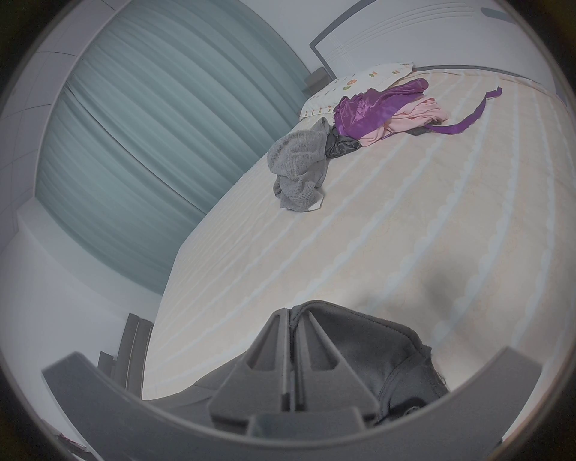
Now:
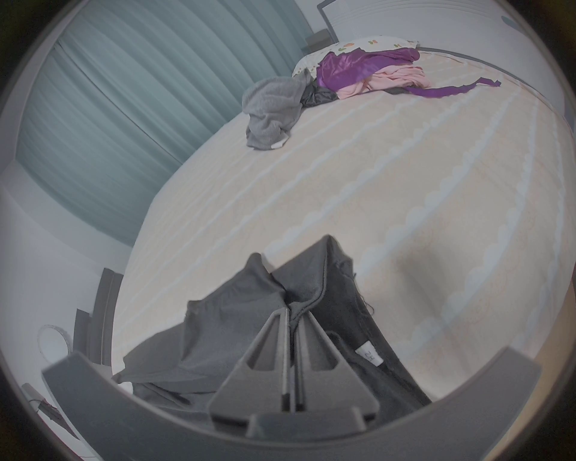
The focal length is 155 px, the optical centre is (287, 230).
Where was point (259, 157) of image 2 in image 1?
[297, 221]
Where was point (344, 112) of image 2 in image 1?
[375, 163]
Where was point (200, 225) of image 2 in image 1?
[243, 295]
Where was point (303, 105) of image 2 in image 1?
[328, 157]
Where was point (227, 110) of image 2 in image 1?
[243, 160]
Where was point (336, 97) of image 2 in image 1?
[359, 145]
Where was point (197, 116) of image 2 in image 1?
[215, 168]
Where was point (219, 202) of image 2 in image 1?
[262, 271]
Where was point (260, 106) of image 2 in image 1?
[291, 167]
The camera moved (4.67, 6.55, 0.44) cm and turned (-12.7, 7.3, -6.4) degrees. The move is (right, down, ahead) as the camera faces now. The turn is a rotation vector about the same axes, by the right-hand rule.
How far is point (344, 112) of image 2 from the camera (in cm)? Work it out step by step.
Same point in image 1: (375, 163)
Lens distortion: too large to triangulate
Depth by eye ≈ 26.3 cm
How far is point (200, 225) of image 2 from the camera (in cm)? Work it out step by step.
Same point in image 1: (243, 295)
Lens distortion: too large to triangulate
Depth by eye ≈ 31.3 cm
